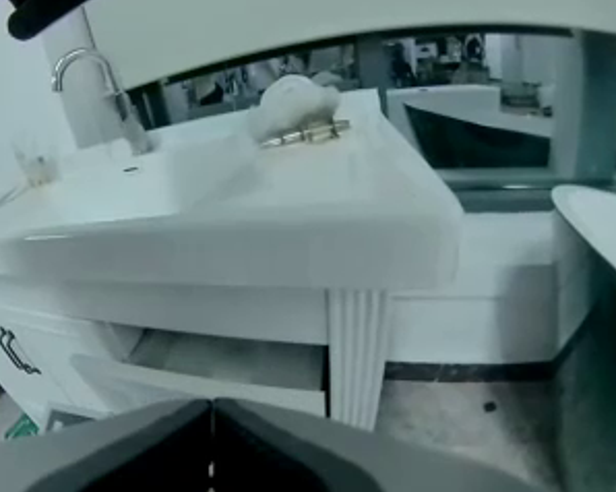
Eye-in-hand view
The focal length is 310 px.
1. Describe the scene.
A white vanity with a sink and a curved metal faucet stands in what looks like a bathroom, with a drawer pulled open below the counter. A pale, rounded item and a shiny metallic object sit on the countertop near a glass-like panel. Parts of the gripper show along the bottom edge.
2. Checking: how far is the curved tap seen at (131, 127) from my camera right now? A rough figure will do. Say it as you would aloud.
Fifty-five centimetres.
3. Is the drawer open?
Yes, it's open.
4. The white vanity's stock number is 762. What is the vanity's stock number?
The vanity's stock number is 762.
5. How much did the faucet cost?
I can't tell the faucet's price from the photo.
